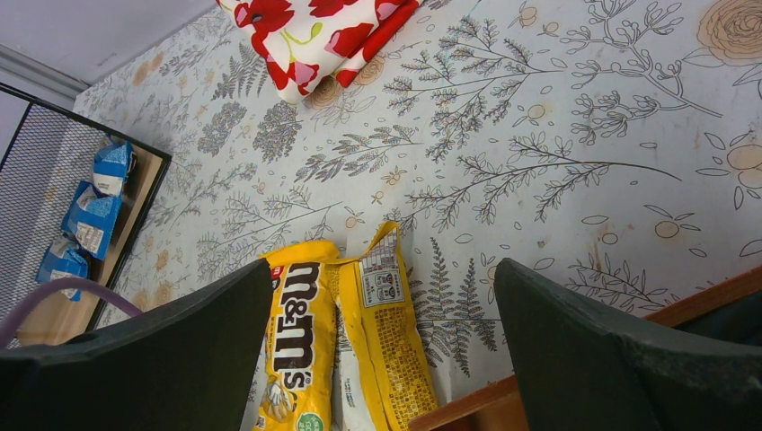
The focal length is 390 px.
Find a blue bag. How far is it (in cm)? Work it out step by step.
Location: (88, 222)
Endpoints: (80, 245), (103, 196)
Size in pixels = sqrt((103 - 80)^2 + (245 - 196)^2) = 54 px
Real size ≈ 5.7 cm
Depth = focal length * real size / size in pixels = 390 * 5.7 / 54 = 41.2 cm
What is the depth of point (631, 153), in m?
0.186
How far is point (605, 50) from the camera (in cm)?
20.6
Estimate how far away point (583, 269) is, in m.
0.183
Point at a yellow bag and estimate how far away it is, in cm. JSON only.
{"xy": [295, 408], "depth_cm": 22.2}
